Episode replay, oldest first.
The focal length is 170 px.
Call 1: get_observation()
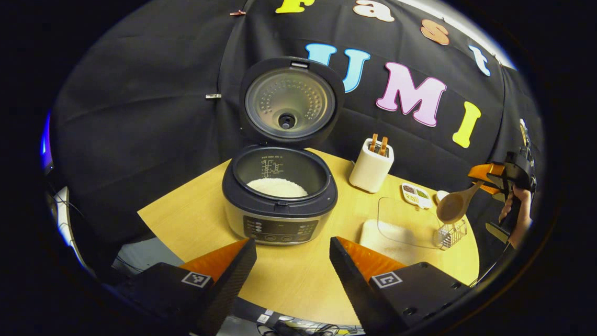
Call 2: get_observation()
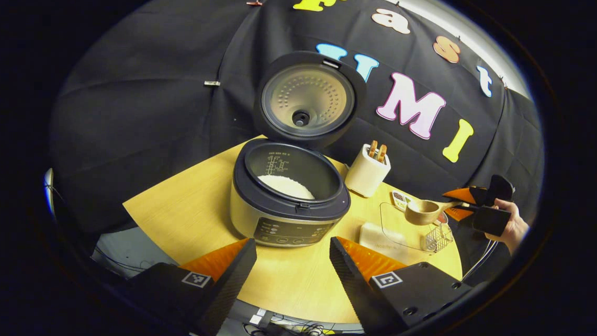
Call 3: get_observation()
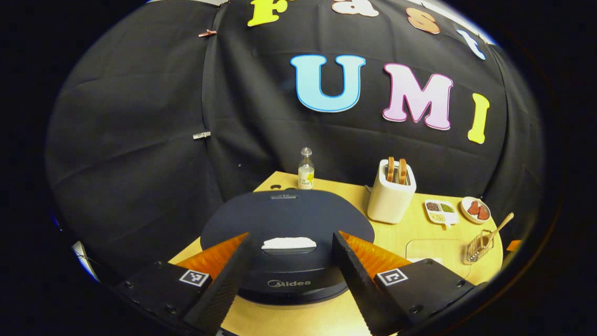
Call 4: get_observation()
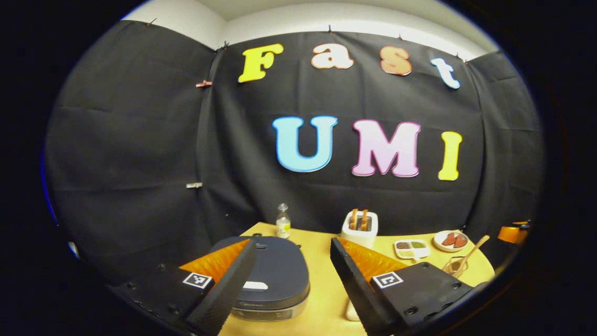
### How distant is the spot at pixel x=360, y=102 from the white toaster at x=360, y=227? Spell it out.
sixty-four centimetres

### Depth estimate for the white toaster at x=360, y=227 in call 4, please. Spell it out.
fifty-one centimetres

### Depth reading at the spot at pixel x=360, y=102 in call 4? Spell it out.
seventy-two centimetres

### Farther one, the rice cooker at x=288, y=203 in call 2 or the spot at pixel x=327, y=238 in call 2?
the spot at pixel x=327, y=238 in call 2

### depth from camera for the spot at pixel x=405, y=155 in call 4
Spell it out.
sixty-eight centimetres

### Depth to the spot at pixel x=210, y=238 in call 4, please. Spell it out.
eighty-seven centimetres

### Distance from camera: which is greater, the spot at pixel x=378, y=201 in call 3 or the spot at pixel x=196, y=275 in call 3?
the spot at pixel x=378, y=201 in call 3

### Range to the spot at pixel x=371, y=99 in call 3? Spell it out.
fifty-eight centimetres

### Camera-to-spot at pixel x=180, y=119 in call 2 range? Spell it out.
sixty-six centimetres

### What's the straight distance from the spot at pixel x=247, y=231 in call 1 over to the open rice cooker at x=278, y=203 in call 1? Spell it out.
nine centimetres

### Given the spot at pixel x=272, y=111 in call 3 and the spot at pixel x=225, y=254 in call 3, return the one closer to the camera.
the spot at pixel x=225, y=254 in call 3

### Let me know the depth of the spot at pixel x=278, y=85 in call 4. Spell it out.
eighty-three centimetres

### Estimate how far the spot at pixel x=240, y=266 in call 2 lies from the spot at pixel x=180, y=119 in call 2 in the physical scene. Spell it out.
eighty-six centimetres

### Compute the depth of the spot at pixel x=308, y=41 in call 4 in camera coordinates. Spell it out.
seventy-six centimetres

